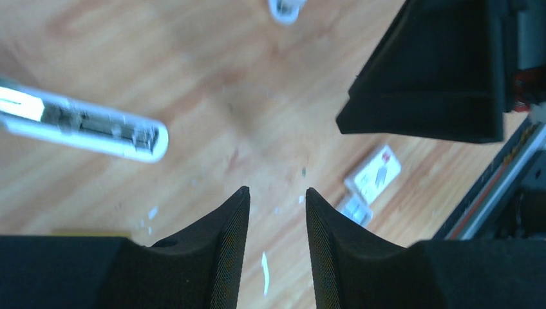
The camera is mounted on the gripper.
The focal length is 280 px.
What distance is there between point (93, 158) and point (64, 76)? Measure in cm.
About 6.3 cm
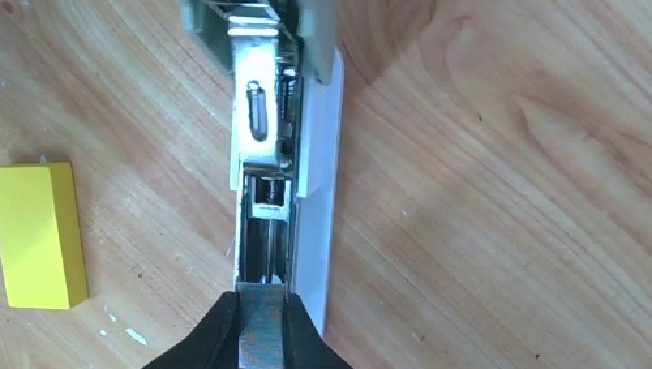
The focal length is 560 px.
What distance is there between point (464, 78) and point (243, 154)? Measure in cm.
About 7.0 cm
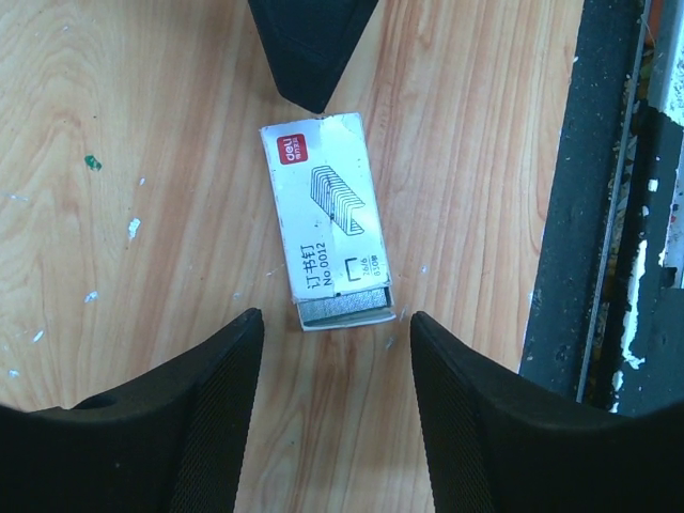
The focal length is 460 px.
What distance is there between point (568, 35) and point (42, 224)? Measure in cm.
About 19.2 cm
